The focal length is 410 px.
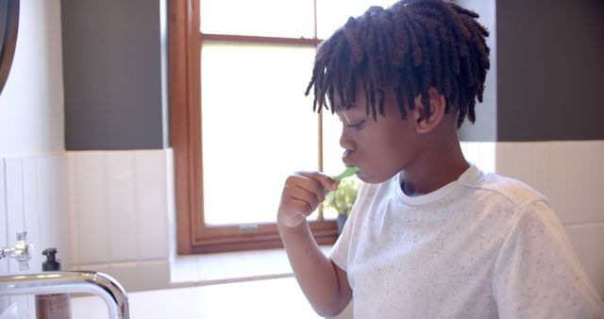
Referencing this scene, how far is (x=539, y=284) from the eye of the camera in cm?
45

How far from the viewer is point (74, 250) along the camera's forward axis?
115cm

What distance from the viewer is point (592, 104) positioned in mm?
1390

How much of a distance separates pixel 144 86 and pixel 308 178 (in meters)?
0.77

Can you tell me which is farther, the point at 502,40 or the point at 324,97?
the point at 502,40

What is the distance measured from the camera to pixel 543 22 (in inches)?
52.7

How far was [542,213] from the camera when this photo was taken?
1.55 ft

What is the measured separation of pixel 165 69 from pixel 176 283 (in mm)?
678

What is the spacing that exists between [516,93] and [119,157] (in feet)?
4.10

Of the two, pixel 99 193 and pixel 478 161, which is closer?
pixel 99 193

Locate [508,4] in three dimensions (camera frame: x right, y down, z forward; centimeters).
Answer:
(66, -50, 131)

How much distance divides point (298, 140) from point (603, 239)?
1127mm

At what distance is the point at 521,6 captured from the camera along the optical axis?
1317 mm

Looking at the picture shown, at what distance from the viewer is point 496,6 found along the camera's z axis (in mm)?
1294

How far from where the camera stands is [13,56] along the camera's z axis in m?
0.76

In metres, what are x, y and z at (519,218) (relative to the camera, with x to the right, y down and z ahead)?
(0.25, 0.07, 0.47)

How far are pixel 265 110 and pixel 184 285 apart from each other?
0.67 meters

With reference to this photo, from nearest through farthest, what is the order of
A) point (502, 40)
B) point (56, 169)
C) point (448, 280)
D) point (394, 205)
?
1. point (448, 280)
2. point (394, 205)
3. point (56, 169)
4. point (502, 40)

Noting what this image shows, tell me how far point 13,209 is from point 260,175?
0.87 m

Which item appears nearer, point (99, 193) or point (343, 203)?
point (99, 193)

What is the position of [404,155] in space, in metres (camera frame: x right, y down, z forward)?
(0.14, -0.01, 0.56)

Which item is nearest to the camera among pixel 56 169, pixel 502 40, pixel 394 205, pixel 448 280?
pixel 448 280

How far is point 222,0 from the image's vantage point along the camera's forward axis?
1.46 metres
